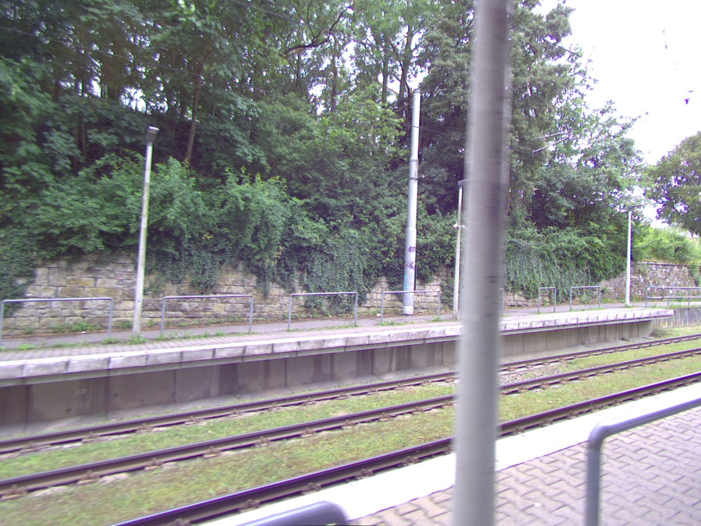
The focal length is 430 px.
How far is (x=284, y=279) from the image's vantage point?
515 inches

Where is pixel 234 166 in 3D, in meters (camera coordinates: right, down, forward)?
(-3.98, -3.17, 14.67)

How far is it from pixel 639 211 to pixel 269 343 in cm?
2315

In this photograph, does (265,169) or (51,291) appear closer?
(51,291)

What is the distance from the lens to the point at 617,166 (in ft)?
73.1

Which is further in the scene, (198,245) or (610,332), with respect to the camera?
(610,332)

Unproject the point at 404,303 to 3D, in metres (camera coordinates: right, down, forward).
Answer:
(1.81, 1.30, 14.70)

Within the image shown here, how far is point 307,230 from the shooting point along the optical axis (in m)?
13.2

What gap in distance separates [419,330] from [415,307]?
15.6 ft

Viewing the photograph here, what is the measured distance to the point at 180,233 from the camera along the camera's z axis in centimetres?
1151

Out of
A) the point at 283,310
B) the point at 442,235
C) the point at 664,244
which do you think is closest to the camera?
the point at 283,310

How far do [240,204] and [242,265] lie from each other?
1710 millimetres

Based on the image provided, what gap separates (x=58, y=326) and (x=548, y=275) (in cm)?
1859

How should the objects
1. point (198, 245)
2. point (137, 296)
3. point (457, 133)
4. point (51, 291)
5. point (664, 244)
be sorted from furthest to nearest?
point (664, 244)
point (198, 245)
point (51, 291)
point (137, 296)
point (457, 133)

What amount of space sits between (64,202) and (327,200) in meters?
7.29

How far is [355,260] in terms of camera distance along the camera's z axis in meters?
14.4

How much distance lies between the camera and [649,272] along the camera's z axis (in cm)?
2523

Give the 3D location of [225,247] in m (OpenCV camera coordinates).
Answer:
(-3.54, -0.41, 12.13)

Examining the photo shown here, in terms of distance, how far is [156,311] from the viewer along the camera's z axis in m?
11.1

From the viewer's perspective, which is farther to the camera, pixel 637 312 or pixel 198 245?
pixel 637 312

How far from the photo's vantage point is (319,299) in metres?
13.6

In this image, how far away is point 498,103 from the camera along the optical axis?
3.82 ft

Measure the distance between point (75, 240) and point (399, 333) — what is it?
799 centimetres
